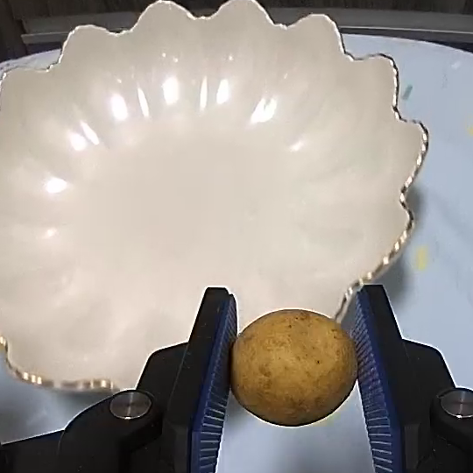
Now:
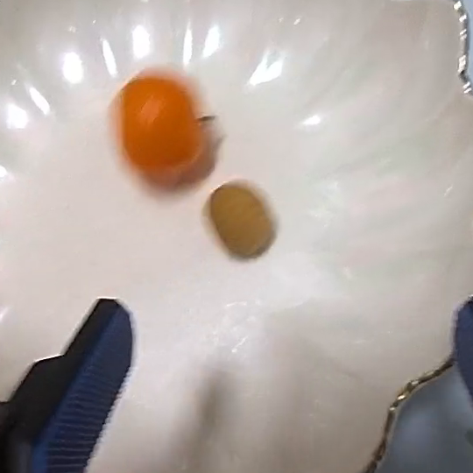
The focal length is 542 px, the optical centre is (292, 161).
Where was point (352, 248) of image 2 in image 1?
[322, 226]
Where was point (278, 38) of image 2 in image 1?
[270, 90]
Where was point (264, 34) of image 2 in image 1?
[261, 87]
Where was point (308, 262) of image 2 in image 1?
[290, 237]
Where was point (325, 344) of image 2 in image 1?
[304, 285]
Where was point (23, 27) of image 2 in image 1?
[81, 75]
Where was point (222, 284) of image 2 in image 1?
[232, 252]
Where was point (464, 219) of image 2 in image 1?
[392, 194]
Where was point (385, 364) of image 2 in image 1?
[343, 283]
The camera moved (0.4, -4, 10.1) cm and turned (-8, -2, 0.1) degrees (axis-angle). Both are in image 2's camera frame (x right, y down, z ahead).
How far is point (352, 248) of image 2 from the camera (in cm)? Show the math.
In image 1: (322, 226)
Lens distortion: small
Corrected for the turn = (322, 226) rotated by (8, 2, -0.1) degrees = (341, 150)
Parallax in y = 150 - 248 = -98 px
Pixels from centre = 150 - 161 = -11 px
Depth = (focal length * move down - pixels from centre * move ahead) / parallax = (542 * (-4) - (-11) * 10.1) / (-98) = (-2168 - (-111.1)) / (-98) = -2056.9 / (-98) = 21.0 cm
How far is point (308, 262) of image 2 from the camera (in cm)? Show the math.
In image 1: (290, 237)
Lens distortion: small
Corrected for the turn = (290, 237) rotated by (8, 2, -0.1) degrees = (309, 161)
Parallax in y = 161 - 262 = -101 px
Pixels from centre = 161 - 161 = 0 px
Depth = (focal length * move down - pixels from centre * move ahead) / parallax = (542 * (-4) - 0 * 10.1) / (-101) = (-2168 - 0) / (-101) = -2168 / (-101) = 21.5 cm
